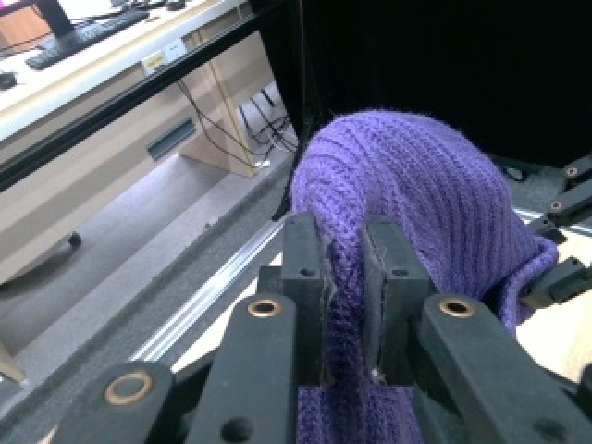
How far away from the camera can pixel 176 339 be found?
50.29 inches

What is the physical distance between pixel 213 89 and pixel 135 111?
1.086ft

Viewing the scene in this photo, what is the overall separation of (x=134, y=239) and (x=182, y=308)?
48.3cm

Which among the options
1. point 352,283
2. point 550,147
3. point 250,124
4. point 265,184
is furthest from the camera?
point 250,124

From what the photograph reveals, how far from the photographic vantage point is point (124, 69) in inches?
47.74

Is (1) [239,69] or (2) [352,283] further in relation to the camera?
(1) [239,69]

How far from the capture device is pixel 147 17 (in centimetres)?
142.5

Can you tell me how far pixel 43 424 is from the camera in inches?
46.29

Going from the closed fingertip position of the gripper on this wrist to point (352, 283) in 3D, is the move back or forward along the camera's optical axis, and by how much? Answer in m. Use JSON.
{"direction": "back", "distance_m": 0.021}

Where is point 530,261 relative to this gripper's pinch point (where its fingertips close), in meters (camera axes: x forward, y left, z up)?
(0.093, -0.111, -0.013)

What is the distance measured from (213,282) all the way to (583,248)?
1131 millimetres

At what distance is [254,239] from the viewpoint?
151.0 centimetres

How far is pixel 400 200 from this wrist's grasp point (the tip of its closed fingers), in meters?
0.026

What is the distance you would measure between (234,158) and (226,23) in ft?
1.800

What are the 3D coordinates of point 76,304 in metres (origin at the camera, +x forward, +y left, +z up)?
(1.495, 0.819, -0.308)

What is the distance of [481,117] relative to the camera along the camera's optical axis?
4.483ft

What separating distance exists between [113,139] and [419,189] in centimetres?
136.2

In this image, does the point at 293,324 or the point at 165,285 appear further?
the point at 165,285

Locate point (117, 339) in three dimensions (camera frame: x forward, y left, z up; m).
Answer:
(1.334, 0.595, -0.392)

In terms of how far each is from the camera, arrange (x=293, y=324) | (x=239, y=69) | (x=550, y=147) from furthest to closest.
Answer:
1. (x=239, y=69)
2. (x=550, y=147)
3. (x=293, y=324)

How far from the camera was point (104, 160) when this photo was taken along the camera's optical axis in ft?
4.290

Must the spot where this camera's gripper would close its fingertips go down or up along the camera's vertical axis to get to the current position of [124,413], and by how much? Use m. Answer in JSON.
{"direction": "down", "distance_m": 0.017}

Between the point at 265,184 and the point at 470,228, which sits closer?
the point at 470,228

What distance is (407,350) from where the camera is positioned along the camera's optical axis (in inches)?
3.14

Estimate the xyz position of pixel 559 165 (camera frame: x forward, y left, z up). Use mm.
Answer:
(1300, -860, 184)

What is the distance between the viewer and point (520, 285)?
0.204 metres

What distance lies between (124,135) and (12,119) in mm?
335
